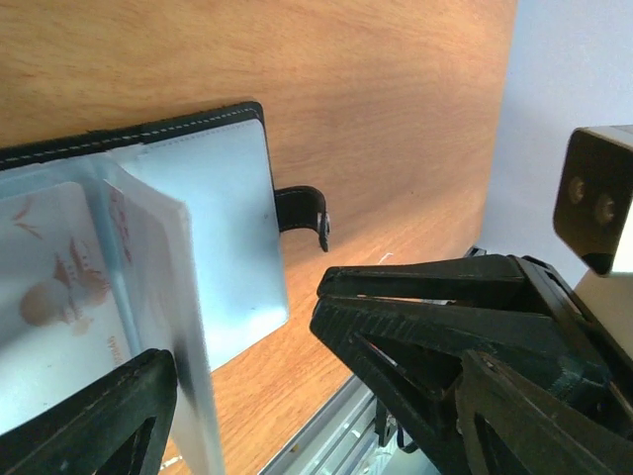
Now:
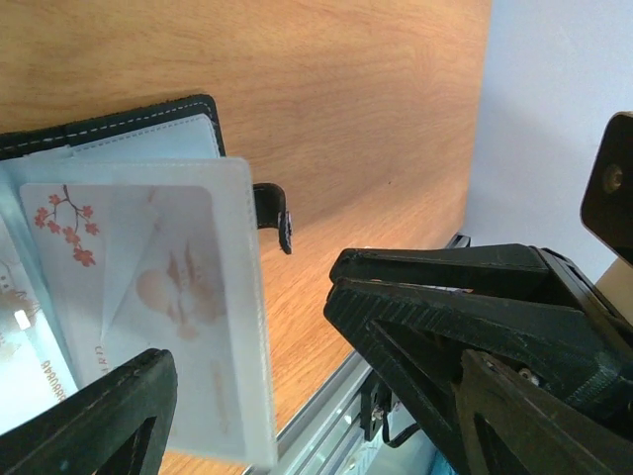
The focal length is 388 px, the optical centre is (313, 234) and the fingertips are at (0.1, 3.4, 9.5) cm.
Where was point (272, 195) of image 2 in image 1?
[311, 197]
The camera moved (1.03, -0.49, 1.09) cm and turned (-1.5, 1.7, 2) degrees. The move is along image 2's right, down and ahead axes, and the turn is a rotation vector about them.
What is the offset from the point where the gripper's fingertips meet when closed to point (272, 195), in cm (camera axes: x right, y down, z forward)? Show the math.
In image 1: (311, 197)
Lens distortion: small
Corrected for the turn = (311, 197) rotated by (1.5, -1.7, -2) degrees = (298, 187)
Disparity in x = 298 - 272 = 26 px
Pixels from centre = 298 - 313 = -15 px
Depth = (focal length * move right - pixels from centre * move ahead) / disparity = (388 * 1.03 - (-15) * 1.09) / 26 = (399.64 - (-16.35)) / 26 = 415.99 / 26 = 16.0 cm
Right of the camera = (x - centre x) * depth / focal length = (272 - 313) * 16.0 / 388 = -1.7 cm
Down from the camera = (y - centre y) * depth / focal length = (195 - 234) * 16.0 / 388 = -1.6 cm
From the fingertips = (right, down, depth) - fingertips = (-1.7, -1.6, 16.0) - (0.1, 3.4, 9.5) = (-1.8, -5.0, 6.5) cm
Between the fingers? no
